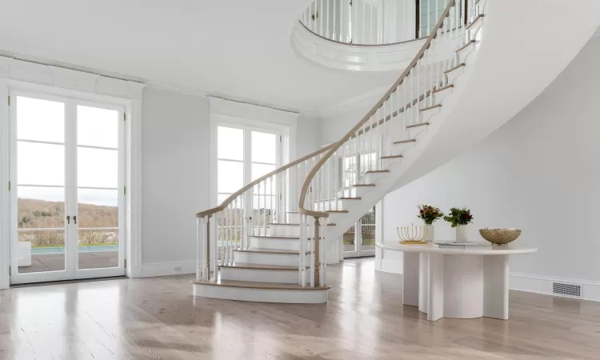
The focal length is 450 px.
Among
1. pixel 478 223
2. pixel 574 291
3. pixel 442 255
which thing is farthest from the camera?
pixel 478 223

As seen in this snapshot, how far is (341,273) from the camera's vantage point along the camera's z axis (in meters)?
6.94

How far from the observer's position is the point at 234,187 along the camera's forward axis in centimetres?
782

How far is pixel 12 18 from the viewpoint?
4699 millimetres

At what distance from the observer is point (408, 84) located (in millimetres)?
6621

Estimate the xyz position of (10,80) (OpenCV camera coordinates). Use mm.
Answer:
(-3629, -1250, 5656)

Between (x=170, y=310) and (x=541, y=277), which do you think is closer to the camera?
(x=170, y=310)

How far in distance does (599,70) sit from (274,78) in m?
4.12

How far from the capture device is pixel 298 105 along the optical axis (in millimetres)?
8344

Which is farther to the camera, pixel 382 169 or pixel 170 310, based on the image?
pixel 382 169

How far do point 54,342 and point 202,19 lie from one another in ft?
10.8

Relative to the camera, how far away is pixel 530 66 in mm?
4188

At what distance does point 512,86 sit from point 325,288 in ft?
9.09

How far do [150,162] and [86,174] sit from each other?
2.95 feet

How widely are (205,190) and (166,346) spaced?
4281mm

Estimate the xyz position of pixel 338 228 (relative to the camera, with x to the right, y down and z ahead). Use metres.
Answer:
(0.48, 0.59, 5.54)

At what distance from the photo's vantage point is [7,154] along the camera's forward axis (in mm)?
5625

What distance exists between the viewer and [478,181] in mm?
5988

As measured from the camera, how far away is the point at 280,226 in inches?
239

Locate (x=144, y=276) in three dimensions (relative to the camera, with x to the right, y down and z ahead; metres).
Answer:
(-2.26, 1.40, 6.54)

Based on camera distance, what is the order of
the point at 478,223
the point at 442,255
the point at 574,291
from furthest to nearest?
the point at 478,223
the point at 574,291
the point at 442,255

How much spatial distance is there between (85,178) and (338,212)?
3607mm

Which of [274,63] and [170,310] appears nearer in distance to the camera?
[170,310]
